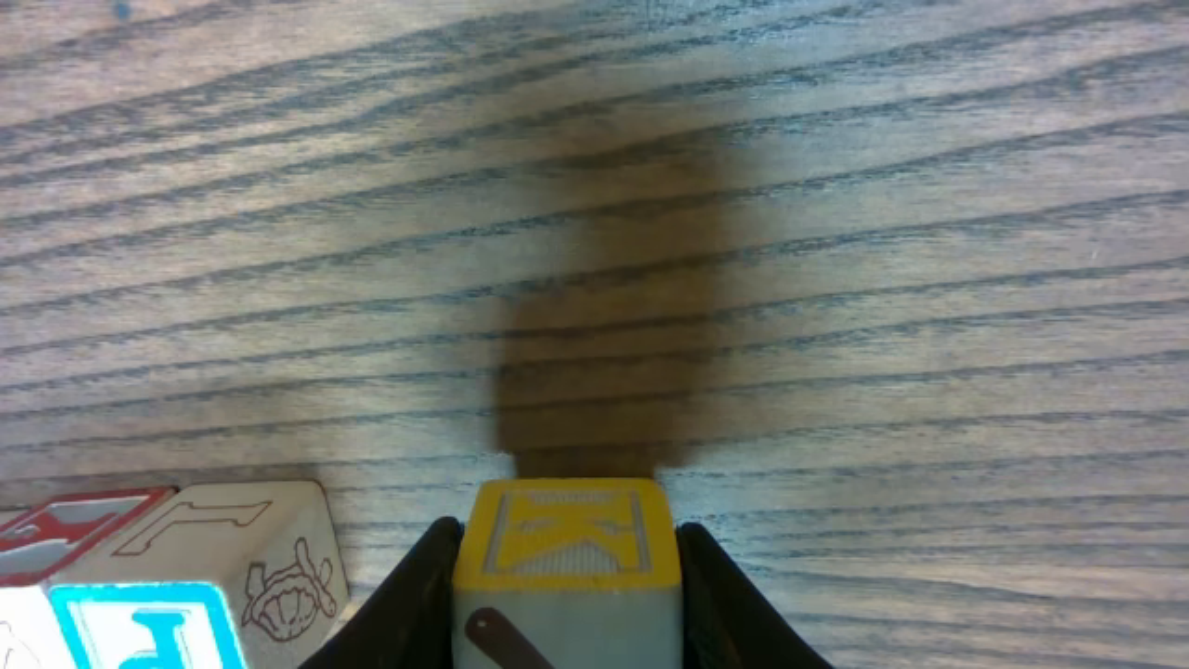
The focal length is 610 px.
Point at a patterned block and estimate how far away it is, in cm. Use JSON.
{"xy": [567, 573], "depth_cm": 7.8}
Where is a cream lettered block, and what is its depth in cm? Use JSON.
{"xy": [212, 591], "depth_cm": 9.1}
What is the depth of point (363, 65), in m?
0.097
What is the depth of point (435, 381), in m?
0.111
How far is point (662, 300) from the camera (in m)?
0.103
